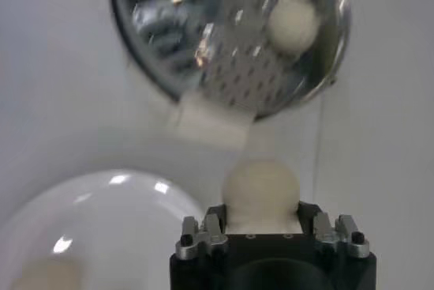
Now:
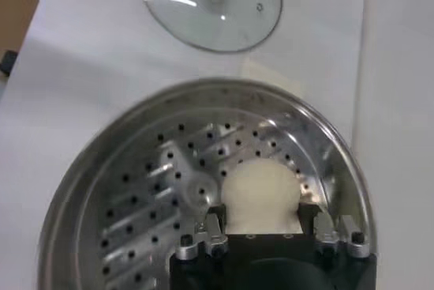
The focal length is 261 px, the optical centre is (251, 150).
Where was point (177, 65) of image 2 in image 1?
out of view
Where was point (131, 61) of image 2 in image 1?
out of view
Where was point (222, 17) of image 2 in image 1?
out of view
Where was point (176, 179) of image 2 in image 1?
out of view
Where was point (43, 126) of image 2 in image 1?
out of view
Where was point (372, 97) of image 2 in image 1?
out of view
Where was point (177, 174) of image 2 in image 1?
out of view
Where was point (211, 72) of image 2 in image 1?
out of view
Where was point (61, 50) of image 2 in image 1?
out of view
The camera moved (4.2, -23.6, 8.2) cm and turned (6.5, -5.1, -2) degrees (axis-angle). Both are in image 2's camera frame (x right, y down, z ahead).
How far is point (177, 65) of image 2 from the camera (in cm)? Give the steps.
Match in image 1: out of view, so can't triangulate
Depth ≈ 45.3 cm
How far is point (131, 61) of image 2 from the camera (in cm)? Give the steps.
Match in image 1: out of view, so can't triangulate
Depth ≈ 42.9 cm
